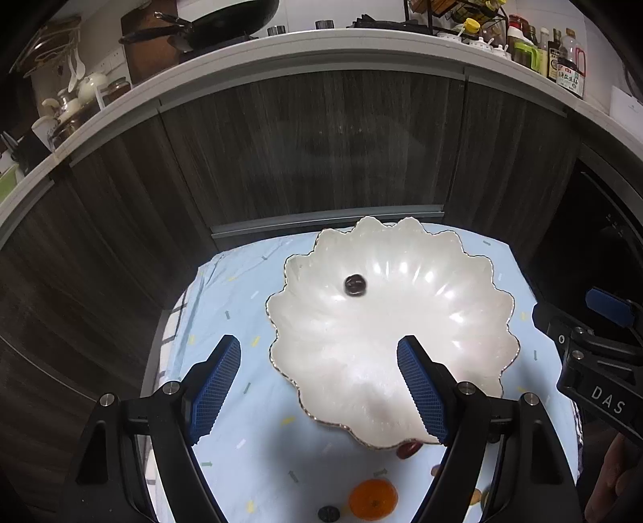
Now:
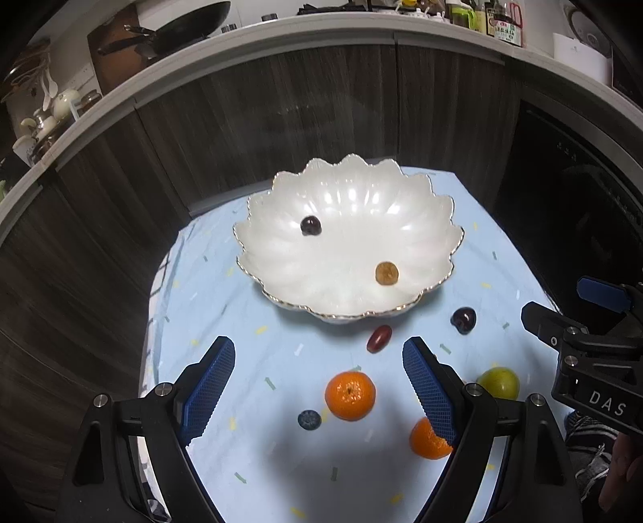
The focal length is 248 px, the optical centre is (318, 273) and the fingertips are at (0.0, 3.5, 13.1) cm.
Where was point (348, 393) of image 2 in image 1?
[373, 506]
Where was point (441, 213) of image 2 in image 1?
[498, 311]
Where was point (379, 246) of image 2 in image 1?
[424, 330]
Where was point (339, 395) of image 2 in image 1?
[363, 505]
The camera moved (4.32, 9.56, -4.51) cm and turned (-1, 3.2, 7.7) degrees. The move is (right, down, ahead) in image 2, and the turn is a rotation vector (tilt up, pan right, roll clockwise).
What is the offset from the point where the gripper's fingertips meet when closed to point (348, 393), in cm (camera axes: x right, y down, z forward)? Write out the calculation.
In image 1: (373, 506)
Lens distortion: too large to triangulate
Depth by eye: about 19.9 cm
Right of the camera: about 2.7 cm
Down from the camera: about 10.6 cm
Offset = (right, down, depth) - fingertips = (2.7, 10.6, 19.9) - (0.0, 3.5, 13.1) = (2.7, 7.1, 6.8) cm
Would closing now pinch that exact spot? no
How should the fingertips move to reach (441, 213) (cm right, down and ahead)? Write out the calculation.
In image 1: (498, 311)
Lens distortion: too large to triangulate
Depth by eye: about 29.7 cm
Right of the camera: about 16.5 cm
Down from the camera: about -8.2 cm
Offset = (right, down, depth) - fingertips = (16.5, -8.2, 29.7) - (0.0, 3.5, 13.1) = (16.5, -11.7, 16.6) cm
Would closing now pinch that exact spot? no
